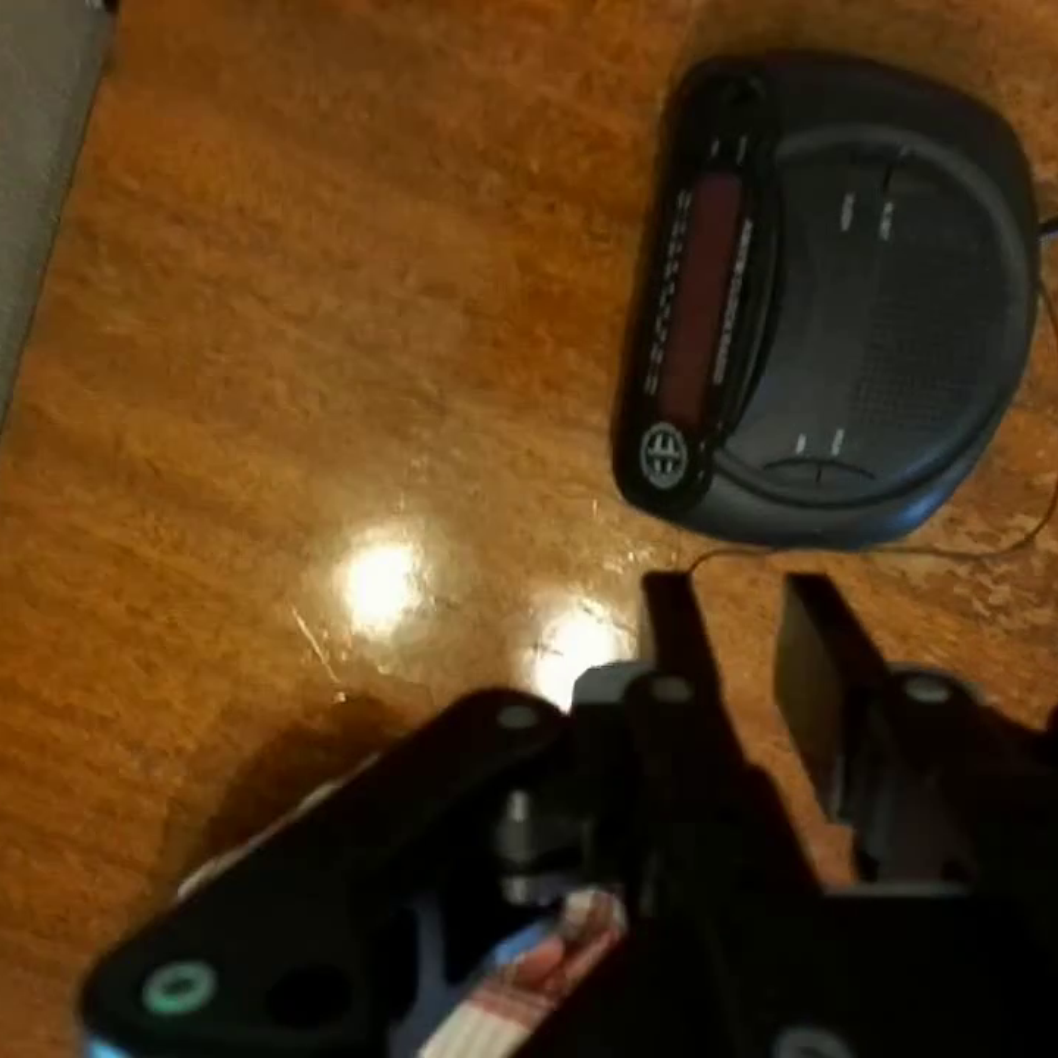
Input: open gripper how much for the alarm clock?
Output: roughly 4.3 inches
